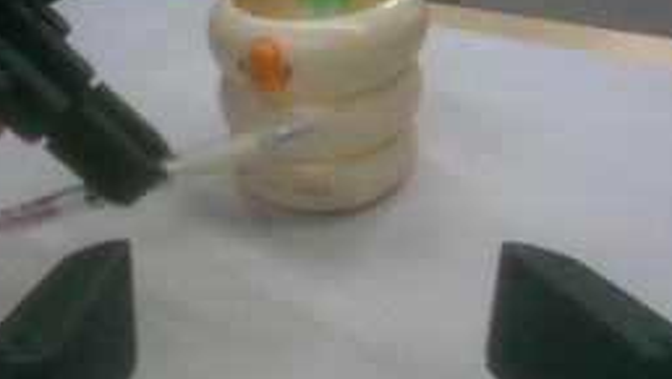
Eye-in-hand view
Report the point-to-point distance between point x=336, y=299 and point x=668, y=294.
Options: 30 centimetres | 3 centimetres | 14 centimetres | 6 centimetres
14 centimetres
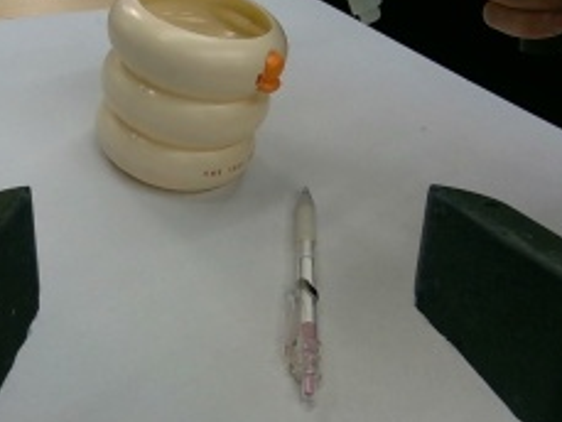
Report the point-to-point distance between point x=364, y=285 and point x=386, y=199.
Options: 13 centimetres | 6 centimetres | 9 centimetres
9 centimetres
